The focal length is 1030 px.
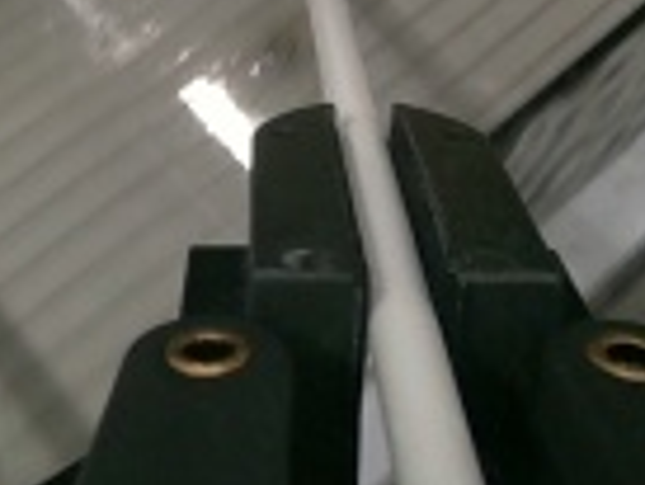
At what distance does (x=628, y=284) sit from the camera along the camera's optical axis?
0.226 m

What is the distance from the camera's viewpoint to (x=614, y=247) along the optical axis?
0.234 meters

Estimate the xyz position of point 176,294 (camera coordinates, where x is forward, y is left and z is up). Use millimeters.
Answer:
(231, 33, -11)

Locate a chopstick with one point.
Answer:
(346,54)

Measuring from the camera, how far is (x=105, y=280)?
9.20 inches

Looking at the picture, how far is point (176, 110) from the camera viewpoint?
0.250m

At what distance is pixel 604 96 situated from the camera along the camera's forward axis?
0.190 meters

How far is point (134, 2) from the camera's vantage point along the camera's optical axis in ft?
0.866

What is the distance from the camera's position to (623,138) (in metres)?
0.237

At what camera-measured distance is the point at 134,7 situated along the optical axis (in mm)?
263
